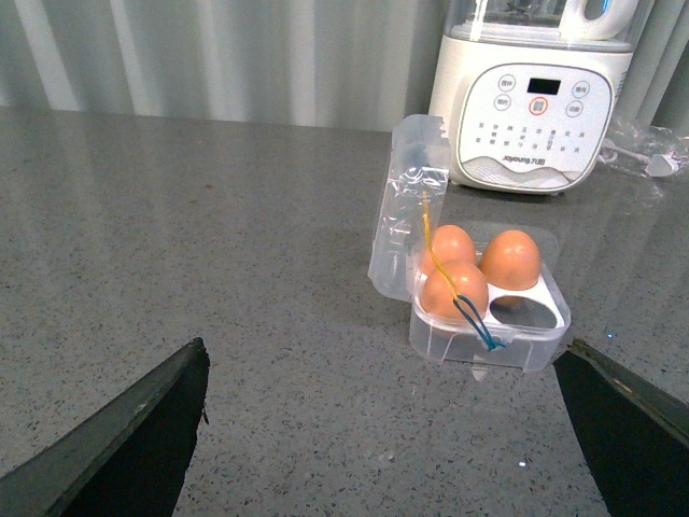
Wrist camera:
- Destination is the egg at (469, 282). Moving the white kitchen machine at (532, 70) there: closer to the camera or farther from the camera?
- closer
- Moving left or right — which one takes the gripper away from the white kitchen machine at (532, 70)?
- left
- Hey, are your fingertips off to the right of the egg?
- no
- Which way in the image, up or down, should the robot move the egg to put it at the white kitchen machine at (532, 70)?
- up
